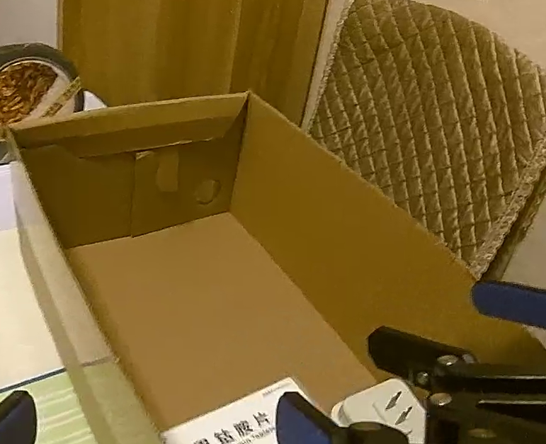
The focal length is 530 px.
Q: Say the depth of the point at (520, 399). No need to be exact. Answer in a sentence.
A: I'd estimate 14 cm.
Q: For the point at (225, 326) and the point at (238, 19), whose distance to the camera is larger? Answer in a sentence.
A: The point at (238, 19) is the farther one.
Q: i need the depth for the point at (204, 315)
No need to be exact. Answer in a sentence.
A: That's 41 cm.
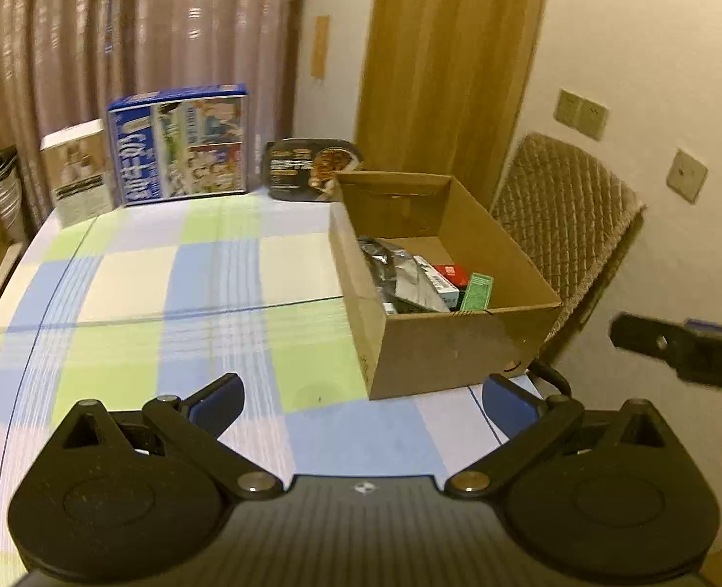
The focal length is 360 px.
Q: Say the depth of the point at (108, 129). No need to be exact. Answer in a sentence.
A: I'd estimate 53 cm.
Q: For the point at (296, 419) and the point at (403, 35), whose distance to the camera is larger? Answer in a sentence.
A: The point at (403, 35) is the farther one.
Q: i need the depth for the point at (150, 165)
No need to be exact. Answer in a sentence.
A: That's 61 cm.
